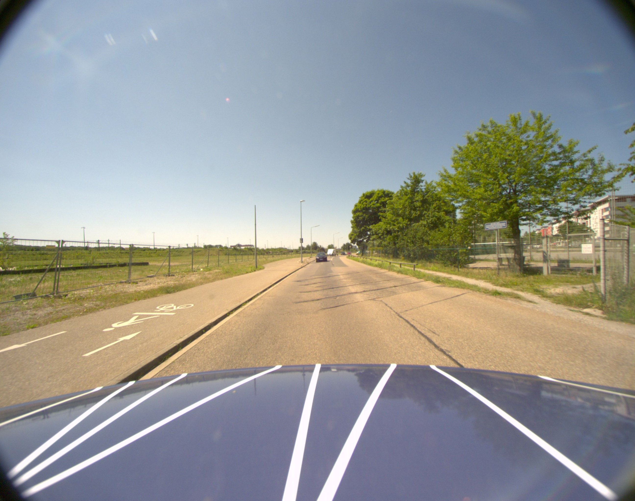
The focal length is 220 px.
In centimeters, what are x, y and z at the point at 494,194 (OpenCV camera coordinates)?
(972, -325, 1232)

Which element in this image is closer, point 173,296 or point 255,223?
point 173,296

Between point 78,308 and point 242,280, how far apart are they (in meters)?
7.06

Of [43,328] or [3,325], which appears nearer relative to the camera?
[43,328]

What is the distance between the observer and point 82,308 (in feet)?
21.5

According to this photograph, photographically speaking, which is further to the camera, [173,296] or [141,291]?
[141,291]

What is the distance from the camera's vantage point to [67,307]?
6.73 metres

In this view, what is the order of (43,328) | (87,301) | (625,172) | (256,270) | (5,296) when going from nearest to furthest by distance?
(43,328) → (625,172) → (87,301) → (5,296) → (256,270)

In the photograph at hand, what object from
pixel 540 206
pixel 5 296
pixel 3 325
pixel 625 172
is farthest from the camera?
pixel 540 206

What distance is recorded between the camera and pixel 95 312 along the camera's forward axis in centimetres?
598

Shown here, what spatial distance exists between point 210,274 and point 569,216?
22109mm

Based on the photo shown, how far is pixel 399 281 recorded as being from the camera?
37.8 ft

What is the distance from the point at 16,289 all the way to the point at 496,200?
24.9 metres

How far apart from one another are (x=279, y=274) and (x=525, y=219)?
14799mm

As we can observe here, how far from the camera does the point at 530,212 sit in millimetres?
12370

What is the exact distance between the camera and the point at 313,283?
37.8ft

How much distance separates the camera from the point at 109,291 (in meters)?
9.59

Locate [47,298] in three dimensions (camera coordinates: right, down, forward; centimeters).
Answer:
(-932, 156, 765)

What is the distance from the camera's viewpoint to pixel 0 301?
8040mm

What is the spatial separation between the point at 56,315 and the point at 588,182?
73.4 feet

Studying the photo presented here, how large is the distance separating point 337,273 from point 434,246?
8.01 m

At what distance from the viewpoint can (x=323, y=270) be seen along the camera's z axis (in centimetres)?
1927

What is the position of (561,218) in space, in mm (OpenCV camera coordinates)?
(12751, -1827, 11734)
